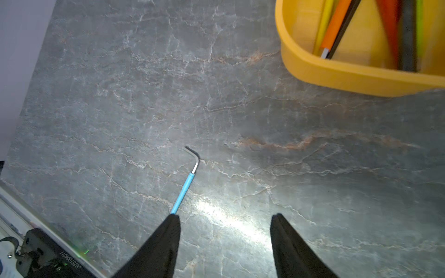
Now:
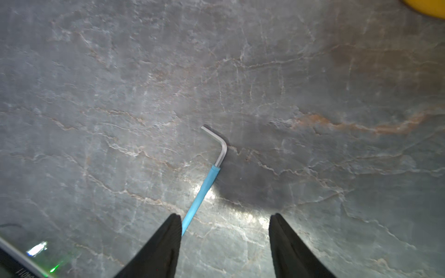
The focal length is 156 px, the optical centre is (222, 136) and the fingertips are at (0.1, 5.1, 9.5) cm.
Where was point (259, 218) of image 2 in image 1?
[219, 207]
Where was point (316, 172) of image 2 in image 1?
[252, 175]
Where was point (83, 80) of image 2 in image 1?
[113, 120]
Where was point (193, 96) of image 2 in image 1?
[179, 129]
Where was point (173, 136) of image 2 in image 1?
[167, 154]
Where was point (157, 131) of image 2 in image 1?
[157, 151]
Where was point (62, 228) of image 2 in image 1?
[93, 219]
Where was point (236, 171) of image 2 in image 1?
[205, 175]
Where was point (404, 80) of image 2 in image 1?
[299, 117]
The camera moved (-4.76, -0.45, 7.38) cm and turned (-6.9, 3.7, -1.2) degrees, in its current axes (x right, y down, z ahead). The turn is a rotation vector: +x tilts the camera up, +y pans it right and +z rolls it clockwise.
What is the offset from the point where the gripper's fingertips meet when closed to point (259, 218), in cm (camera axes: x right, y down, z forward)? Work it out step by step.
In image 1: (219, 207)
Lens distortion: small
Corrected for the turn = (219, 207) rotated by (6.9, -3.7, 1.2) degrees = (208, 185)
Disparity in x = 208 − 259 = -51 px
Pixels from centre = 208 − 222 = -14 px
Depth = (focal length × move right − pixels from centre × move ahead) / disparity = (156 × (-4.76) − (-14) × 7.38) / (-51) = (-742.56 − (-103.32)) / (-51) = -639.24 / (-51) = 12.5 cm
Right of the camera ≈ 3.0 cm
Down from the camera ≈ 6.2 cm
From the fingertips = (right, down, depth) − fingertips = (3.0, 6.2, 12.5) − (0.1, 5.1, 9.5) = (2.9, 1.1, 3.0) cm
Between the fingers? no
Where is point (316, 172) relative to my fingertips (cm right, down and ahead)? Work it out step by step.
In image 1: (252, 175)
Lens distortion: small
Corrected for the turn = (252, 175) rotated by (6.9, -3.7, 1.2) degrees = (241, 156)
Disparity in x = 241 − 316 = -75 px
Pixels from centre = 241 − 222 = 19 px
Depth = (focal length × move right − pixels from centre × move ahead) / disparity = (156 × (-4.76) − 19 × 7.38) / (-75) = (-742.56 − 140.22) / (-75) = -882.78 / (-75) = 11.8 cm
Right of the camera ≈ 7.1 cm
Down from the camera ≈ 2.5 cm
From the fingertips = (right, down, depth) − fingertips = (7.1, 2.5, 11.8) − (0.1, 5.1, 9.5) = (7.0, -2.6, 2.3) cm
Between the fingers? no
